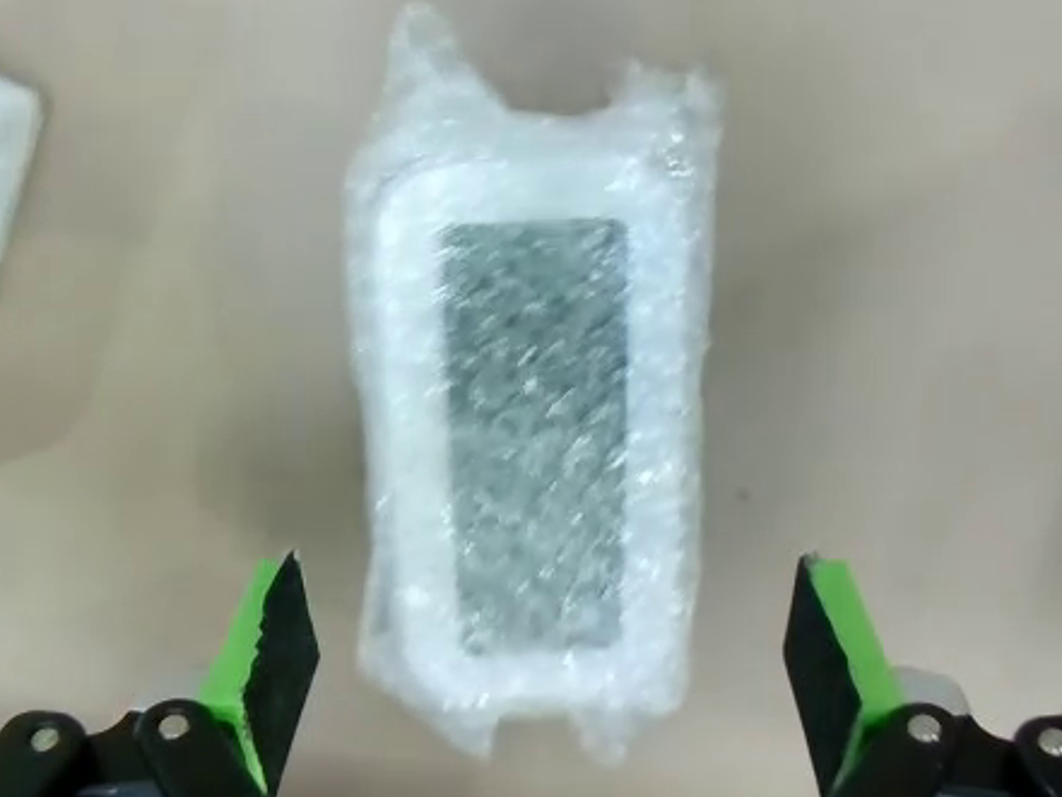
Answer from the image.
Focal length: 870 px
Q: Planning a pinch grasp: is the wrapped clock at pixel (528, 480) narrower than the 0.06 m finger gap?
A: nope
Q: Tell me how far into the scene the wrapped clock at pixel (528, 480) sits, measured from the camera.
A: 0.197 m
